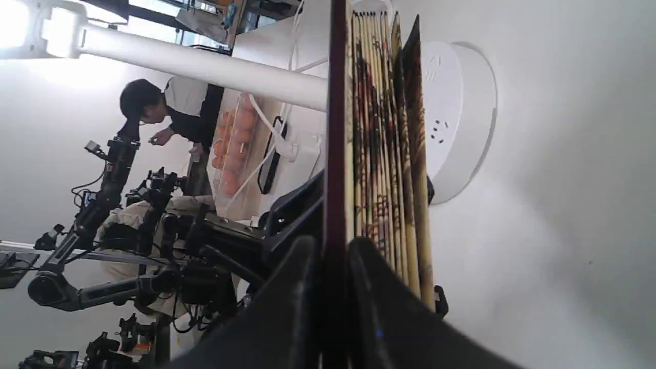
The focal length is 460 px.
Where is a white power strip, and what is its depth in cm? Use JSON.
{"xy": [458, 85], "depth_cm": 36.7}
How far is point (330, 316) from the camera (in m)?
0.100
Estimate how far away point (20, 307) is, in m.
3.162
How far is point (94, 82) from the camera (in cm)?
342.9
